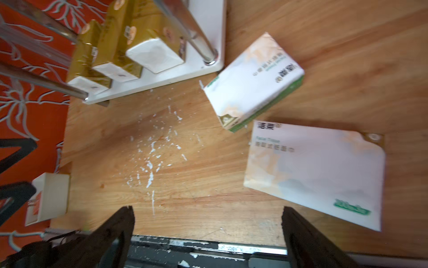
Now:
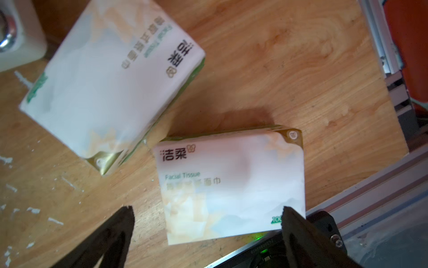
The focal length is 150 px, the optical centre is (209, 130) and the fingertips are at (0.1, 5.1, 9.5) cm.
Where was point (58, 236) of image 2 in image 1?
[181, 166]
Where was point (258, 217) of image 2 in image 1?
[320, 193]
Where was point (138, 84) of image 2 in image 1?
[257, 84]
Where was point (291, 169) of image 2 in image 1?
[366, 164]
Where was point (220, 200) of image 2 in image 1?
[290, 164]
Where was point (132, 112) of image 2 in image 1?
[249, 97]
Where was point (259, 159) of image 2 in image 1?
[332, 146]
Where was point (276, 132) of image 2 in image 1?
[356, 132]
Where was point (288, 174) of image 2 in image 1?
[362, 167]
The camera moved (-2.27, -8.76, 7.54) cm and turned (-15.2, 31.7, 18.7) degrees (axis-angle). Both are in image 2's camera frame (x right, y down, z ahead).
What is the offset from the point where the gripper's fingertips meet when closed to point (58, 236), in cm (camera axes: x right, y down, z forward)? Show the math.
Same point in image 1: (181, 166)
Lens distortion: small
With the camera's turn undone = (181, 166) rotated by (15.2, -31.7, -18.7) degrees = (90, 154)
Parallax in y = 154 - 236 = -82 px
Pixels from centre = 154 - 130 = 24 px
Depth = (focal length * move down - pixels from centre * move ahead) / parallax = (150 * (-8.76) - 24 * 7.54) / (-82) = (-1314 - 180.96) / (-82) = -1494.96 / (-82) = 18.2 cm
Right of the camera: about -18.4 cm
Down from the camera: about 12.0 cm
From the fingertips = (right, down, depth) - fingertips = (-18.4, 12.0, 18.2) - (0.1, 5.1, 9.5) = (-18.5, 6.9, 8.7) cm
Is that point where the fingertips would close? no
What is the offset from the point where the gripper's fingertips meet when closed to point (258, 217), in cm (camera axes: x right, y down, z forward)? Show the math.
Same point in image 1: (320, 193)
Lens distortion: small
With the camera's turn undone = (320, 193) rotated by (15.2, -31.7, -18.7) degrees = (225, 124)
Parallax in y = 124 - 217 = -93 px
Pixels from centre = 124 - 130 = -6 px
Depth = (focal length * move down - pixels from centre * move ahead) / parallax = (150 * (-8.76) - (-6) * 7.54) / (-93) = (-1314 - (-45.24)) / (-93) = -1268.76 / (-93) = 13.6 cm
Right of the camera: about 4.4 cm
Down from the camera: about 7.4 cm
From the fingertips = (right, down, depth) - fingertips = (4.4, 7.4, 13.6) - (0.1, 5.1, 9.5) = (4.3, 2.3, 4.1) cm
Is that point where the fingertips would close? no
